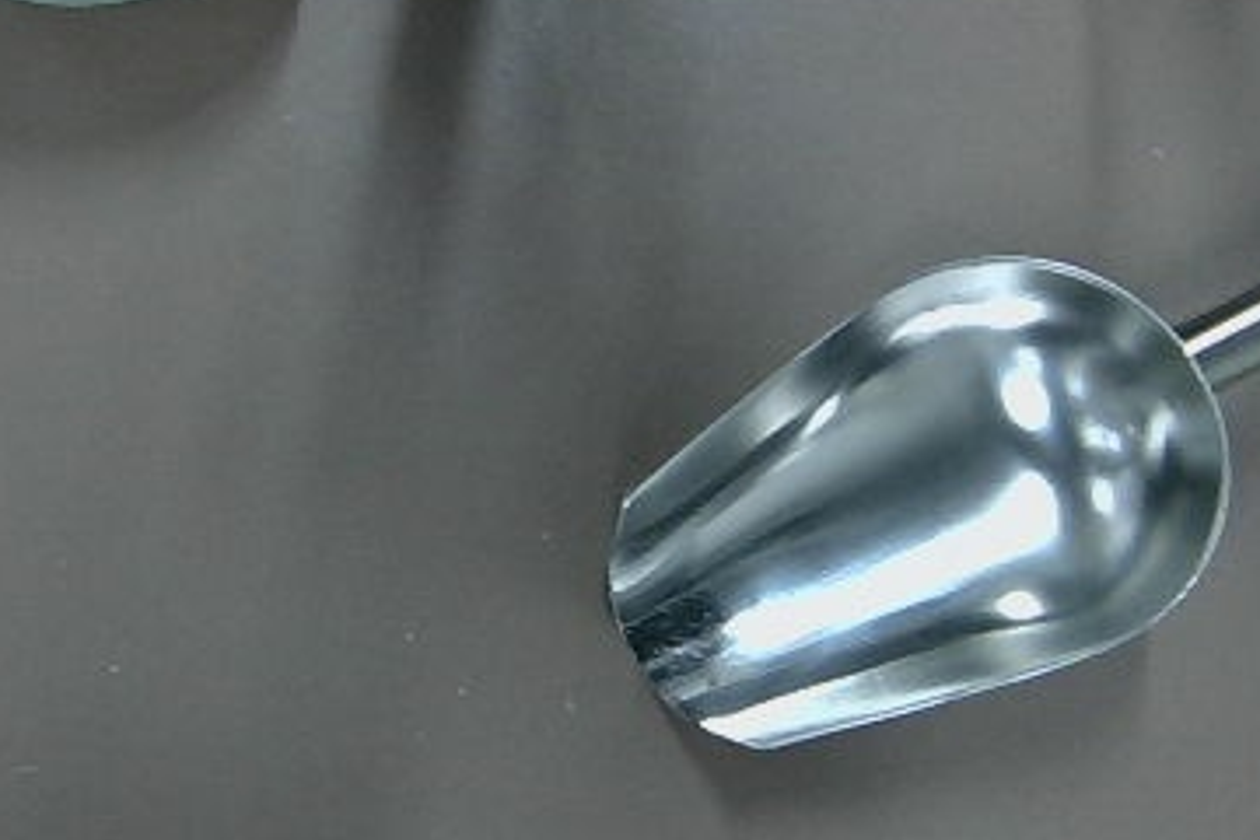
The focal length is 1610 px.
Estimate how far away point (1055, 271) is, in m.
0.402
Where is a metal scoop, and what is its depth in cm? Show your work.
Location: (974, 488)
Edge pixels: (1020, 260), (1147, 623)
Span in pixels = √((1147 − 1020)² + (623 − 260)²) = 385 px
Real span ≈ 9.2 cm
Distance = focal length × real span ÷ span in pixels = 1610 × 9.2 ÷ 385 = 38.5 cm
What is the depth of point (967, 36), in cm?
46.4
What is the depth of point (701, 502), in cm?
40.4
